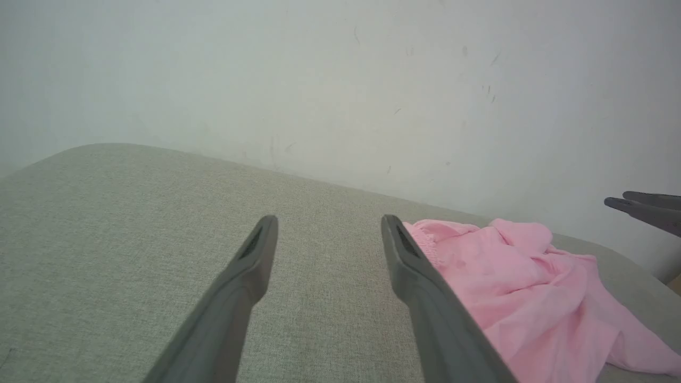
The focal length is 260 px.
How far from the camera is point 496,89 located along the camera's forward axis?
0.516 metres

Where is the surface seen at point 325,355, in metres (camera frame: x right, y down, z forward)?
(-0.009, 0.120, 0.184)

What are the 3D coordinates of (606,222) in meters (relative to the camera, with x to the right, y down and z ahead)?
(0.733, 0.101, 0.691)

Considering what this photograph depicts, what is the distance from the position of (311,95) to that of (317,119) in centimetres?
5.0

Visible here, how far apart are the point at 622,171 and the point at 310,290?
2.704ft

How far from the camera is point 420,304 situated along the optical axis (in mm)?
69

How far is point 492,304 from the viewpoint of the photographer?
21.0 centimetres

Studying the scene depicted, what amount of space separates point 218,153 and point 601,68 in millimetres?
808

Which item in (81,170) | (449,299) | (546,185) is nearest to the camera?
(449,299)

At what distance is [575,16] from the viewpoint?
45.1 cm

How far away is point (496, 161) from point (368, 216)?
15.90 inches

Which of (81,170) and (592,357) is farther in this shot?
(81,170)

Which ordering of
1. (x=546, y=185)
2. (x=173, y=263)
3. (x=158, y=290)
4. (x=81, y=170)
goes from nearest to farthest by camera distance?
(x=158, y=290)
(x=173, y=263)
(x=81, y=170)
(x=546, y=185)

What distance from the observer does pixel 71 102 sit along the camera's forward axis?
0.515 metres

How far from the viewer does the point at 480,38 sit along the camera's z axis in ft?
1.541

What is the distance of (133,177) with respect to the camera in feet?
1.051

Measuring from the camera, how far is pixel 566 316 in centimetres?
21.3

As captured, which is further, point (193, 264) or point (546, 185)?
point (546, 185)

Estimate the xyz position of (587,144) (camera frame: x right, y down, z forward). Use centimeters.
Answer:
(56.4, -9.3, 57.6)

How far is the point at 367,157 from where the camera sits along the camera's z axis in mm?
584

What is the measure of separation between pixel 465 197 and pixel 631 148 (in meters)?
0.401

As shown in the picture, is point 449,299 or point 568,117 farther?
point 568,117

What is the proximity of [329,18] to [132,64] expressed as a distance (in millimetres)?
378
